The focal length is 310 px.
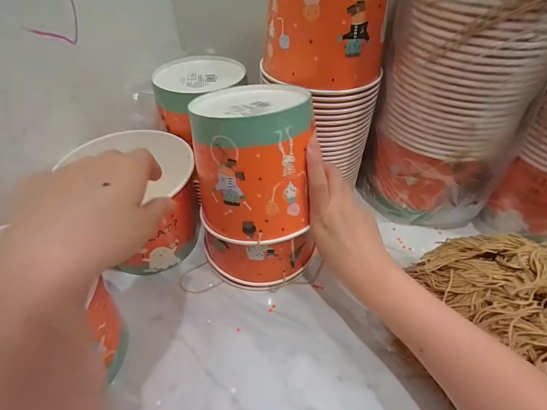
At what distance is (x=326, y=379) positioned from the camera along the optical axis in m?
0.33

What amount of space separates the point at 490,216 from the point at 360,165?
0.677 ft

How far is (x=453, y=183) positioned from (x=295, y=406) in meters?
0.33

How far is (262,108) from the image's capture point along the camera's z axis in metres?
0.34

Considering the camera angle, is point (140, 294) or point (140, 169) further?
point (140, 294)

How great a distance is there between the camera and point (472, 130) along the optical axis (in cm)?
35.4

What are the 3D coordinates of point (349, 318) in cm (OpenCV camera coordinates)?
(9.4, 14.0, 37.7)

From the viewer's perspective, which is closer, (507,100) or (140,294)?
(507,100)

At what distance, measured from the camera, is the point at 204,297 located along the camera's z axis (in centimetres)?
40.3

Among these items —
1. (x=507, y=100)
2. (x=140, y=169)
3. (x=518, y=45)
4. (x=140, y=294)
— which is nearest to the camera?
(x=140, y=169)

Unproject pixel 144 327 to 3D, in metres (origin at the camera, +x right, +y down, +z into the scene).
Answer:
(-0.154, 0.147, 0.370)

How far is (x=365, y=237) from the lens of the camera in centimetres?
32.4

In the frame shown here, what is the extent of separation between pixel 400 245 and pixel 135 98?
449 millimetres

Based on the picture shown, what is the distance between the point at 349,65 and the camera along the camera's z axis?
1.169 ft

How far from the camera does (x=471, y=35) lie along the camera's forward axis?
0.30 m

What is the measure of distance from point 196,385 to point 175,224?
182mm

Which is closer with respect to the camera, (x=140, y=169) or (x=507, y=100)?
(x=140, y=169)

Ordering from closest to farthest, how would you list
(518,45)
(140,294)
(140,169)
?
(140,169) < (518,45) < (140,294)

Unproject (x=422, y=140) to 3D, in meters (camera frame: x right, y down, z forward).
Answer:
(0.186, -0.080, 0.383)

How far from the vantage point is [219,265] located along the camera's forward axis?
403mm

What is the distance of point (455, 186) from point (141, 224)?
0.39 meters

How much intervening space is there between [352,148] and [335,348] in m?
0.27

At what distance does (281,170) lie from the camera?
30.9 cm
